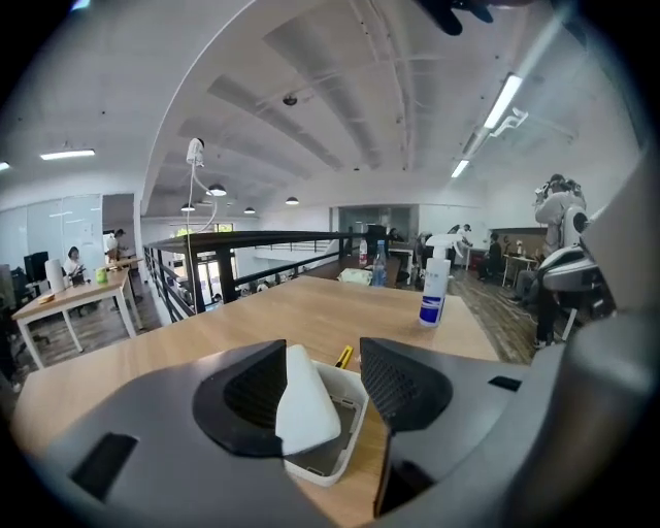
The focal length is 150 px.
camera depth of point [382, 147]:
3.64 meters.
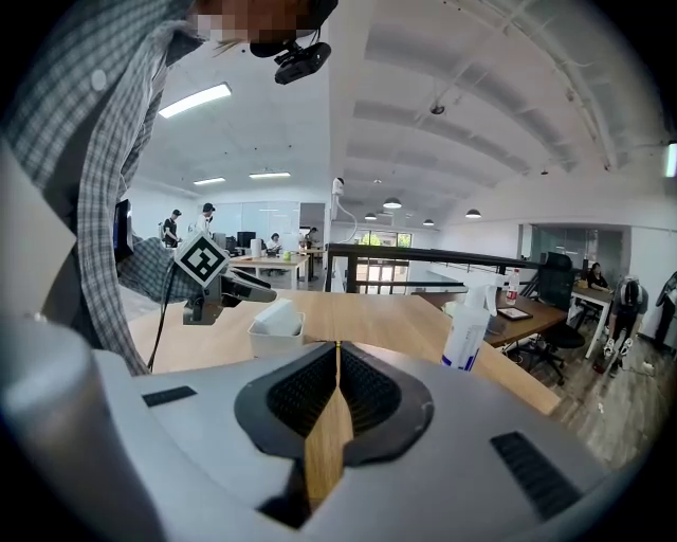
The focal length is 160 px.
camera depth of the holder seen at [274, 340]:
0.33 meters.
